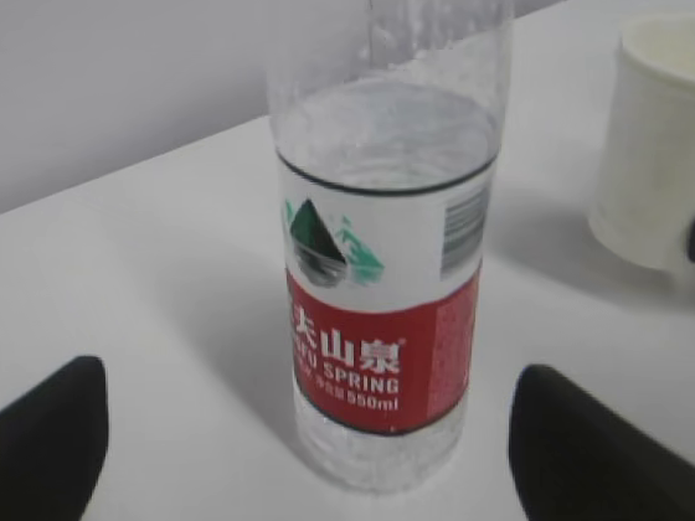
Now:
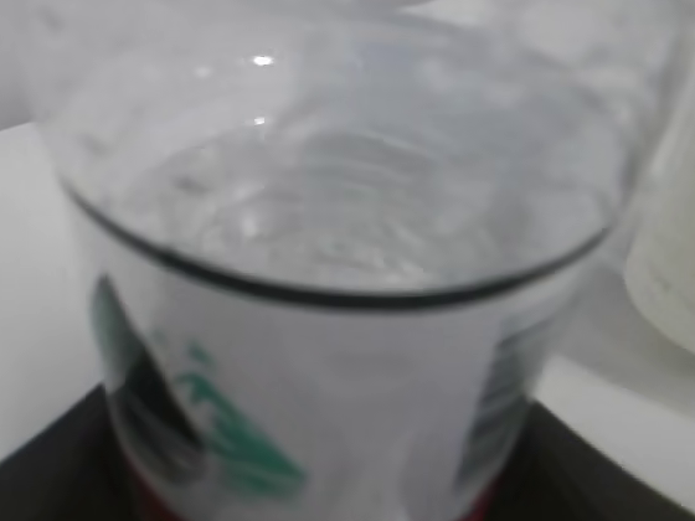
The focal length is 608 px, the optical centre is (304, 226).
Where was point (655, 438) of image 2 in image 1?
[618, 339]
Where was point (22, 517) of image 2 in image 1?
on the gripper
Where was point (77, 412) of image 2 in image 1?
on the gripper
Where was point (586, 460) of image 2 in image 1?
on the gripper
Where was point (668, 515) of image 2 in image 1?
on the gripper
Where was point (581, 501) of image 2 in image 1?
on the gripper
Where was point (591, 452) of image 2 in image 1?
on the gripper
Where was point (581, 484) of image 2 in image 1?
on the gripper
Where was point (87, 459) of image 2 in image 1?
on the gripper
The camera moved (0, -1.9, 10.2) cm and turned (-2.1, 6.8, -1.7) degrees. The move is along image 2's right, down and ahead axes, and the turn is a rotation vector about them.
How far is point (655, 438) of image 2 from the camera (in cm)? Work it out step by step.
In image 1: (618, 339)
Lens distortion: small
Without the rotation = (618, 339) rotated by (2.1, -6.8, 1.7) degrees = (527, 319)
Shift in x = 527 - 655 = -128 px
Pixels from centre = 527 - 304 = 223 px
Depth = (focal length * move right - pixels from centre * move ahead) / shift = (608 * 0 - 223 * 10.2) / (-128) = (0 - 2274.6) / (-128) = -2274.6 / (-128) = 17.8 cm
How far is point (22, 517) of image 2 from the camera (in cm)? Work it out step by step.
In image 1: it moves with the camera, so can't triangulate
Depth ~ 6.9 cm
